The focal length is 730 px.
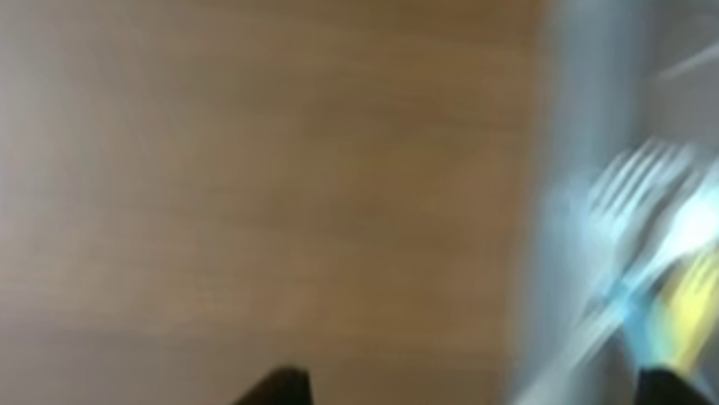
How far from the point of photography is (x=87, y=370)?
1.056ft

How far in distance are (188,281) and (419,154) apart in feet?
0.373

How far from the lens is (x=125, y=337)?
323 mm

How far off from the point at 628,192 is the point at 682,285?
0.054 meters

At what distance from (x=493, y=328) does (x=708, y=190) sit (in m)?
0.131

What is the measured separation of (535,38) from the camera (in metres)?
0.341

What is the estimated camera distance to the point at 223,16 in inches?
13.08

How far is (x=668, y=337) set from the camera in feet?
1.110

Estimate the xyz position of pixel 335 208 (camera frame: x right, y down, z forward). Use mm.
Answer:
(-10, 2, 331)

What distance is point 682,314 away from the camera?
339 millimetres

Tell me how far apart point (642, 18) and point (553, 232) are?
0.119 m

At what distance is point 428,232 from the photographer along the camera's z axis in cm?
33.4

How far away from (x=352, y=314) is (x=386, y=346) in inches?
0.81

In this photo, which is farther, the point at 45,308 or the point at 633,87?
the point at 633,87

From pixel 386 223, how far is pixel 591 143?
107mm

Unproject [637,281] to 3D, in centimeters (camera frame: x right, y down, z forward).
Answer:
(13.5, 3.9, 33.9)

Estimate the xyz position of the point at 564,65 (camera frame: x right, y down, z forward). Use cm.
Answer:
(10.0, -6.7, 34.1)

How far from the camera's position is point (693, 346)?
0.339 m

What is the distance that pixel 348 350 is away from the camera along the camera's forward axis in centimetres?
32.9
